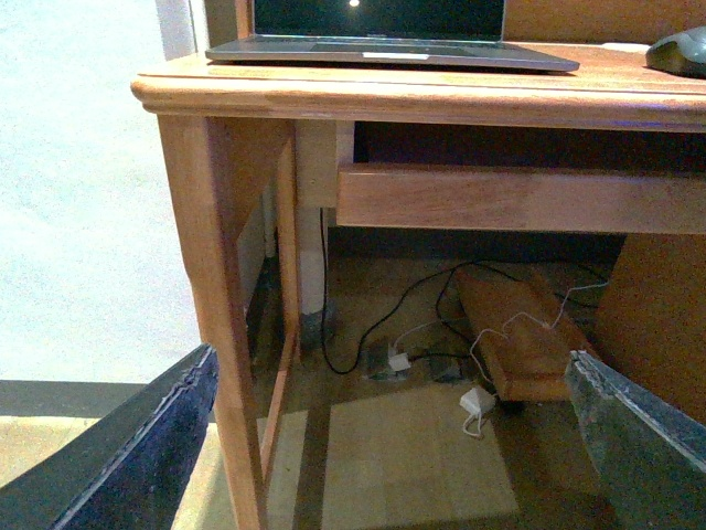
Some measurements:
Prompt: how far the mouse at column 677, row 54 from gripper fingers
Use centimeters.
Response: 43.3 cm

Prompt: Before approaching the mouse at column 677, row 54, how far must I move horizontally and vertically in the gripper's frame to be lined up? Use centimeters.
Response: right by 26.9 cm / up by 4.3 cm

